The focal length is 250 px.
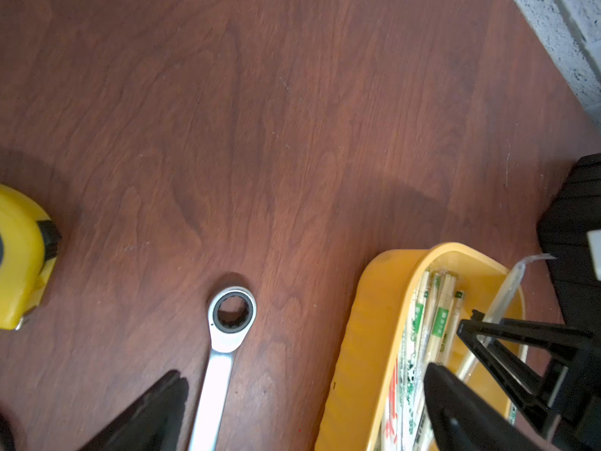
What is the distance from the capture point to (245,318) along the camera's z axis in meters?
0.17

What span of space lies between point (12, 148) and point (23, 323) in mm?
79

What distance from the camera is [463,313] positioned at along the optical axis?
254mm

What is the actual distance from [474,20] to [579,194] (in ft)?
0.90

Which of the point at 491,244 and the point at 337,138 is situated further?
the point at 491,244

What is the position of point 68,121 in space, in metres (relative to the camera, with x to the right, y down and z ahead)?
(-0.121, -0.051, 0.138)

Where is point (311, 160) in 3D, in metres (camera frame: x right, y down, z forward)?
(0.009, -0.047, 0.198)

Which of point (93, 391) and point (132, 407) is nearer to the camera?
point (132, 407)

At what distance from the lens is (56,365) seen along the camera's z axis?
0.14m

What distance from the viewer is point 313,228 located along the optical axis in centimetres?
20.1

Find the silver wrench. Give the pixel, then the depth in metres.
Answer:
(226,323), 0.171 metres

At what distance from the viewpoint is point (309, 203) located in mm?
198

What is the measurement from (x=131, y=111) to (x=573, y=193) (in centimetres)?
53.9

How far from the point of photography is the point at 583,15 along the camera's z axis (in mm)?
342

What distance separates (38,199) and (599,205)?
21.77 inches

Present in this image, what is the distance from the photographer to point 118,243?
14.8cm

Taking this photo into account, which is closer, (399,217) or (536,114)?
(399,217)

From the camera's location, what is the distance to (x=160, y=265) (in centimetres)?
15.7
